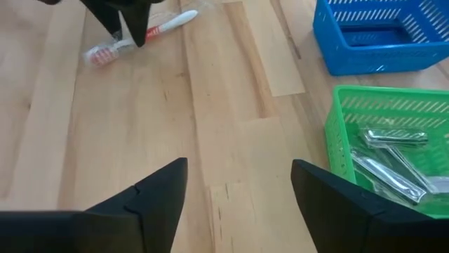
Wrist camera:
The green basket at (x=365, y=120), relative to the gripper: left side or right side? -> Right.
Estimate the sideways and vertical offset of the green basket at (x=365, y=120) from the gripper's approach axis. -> Right by 140mm; down by 21mm.
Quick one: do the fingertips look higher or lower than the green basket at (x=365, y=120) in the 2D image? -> Lower.
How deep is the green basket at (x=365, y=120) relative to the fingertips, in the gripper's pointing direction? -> About 131mm.
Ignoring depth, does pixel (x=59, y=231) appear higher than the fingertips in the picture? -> No.
